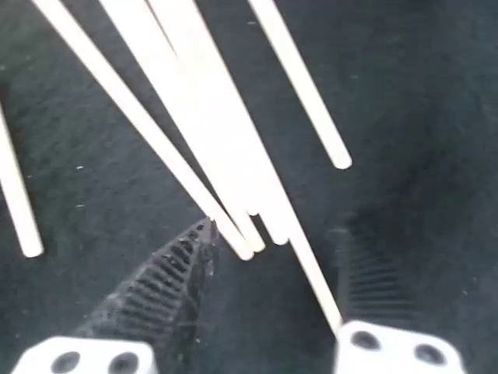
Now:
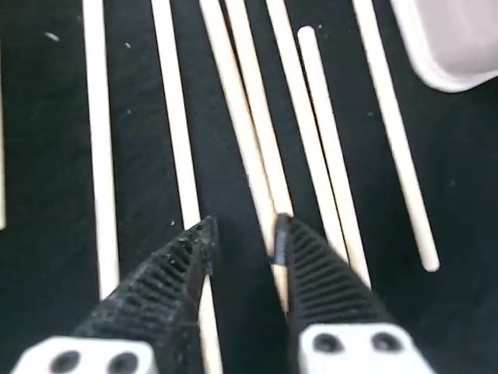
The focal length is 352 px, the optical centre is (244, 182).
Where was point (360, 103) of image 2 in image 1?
[244, 17]
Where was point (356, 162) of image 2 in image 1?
[252, 79]
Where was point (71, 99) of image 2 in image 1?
out of view
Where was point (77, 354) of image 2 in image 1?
on the gripper
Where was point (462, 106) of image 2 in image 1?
out of view
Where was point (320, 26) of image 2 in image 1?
out of view
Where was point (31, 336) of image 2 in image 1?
out of view
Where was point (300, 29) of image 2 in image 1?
out of view
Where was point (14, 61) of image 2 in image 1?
out of view
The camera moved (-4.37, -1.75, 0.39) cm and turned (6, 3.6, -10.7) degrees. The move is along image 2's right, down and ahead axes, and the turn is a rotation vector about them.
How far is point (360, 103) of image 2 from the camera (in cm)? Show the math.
Same point in image 1: (244, 17)
Lens distortion: small
With the camera's turn undone = (244, 17) rotated by (-6, -3.6, 10.7) degrees = (248, 61)
Parallax in x = 248 − 360 = -112 px
Pixels from centre = 248 − 244 = 4 px
Depth = (focal length × move right − pixels from centre × move ahead) ÷ parallax = (352 × (-4.37) − 4 × 0.39) ÷ (-112) = (-1538.24 − 1.56) ÷ (-112) = -1539.8 ÷ (-112) = 13.7 cm
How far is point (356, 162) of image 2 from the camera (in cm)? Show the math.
Same point in image 1: (252, 79)
Lens distortion: small
With the camera's turn undone = (252, 79) rotated by (-6, -3.6, 10.7) degrees = (245, 119)
Parallax in x = 245 − 356 = -111 px
Pixels from centre = 245 − 244 = 1 px
Depth = (focal length × move right − pixels from centre × move ahead) ÷ parallax = (352 × (-4.37) − 1 × 0.39) ÷ (-111) = (-1538.24 − 0.39) ÷ (-111) = -1538.63 ÷ (-111) = 13.9 cm
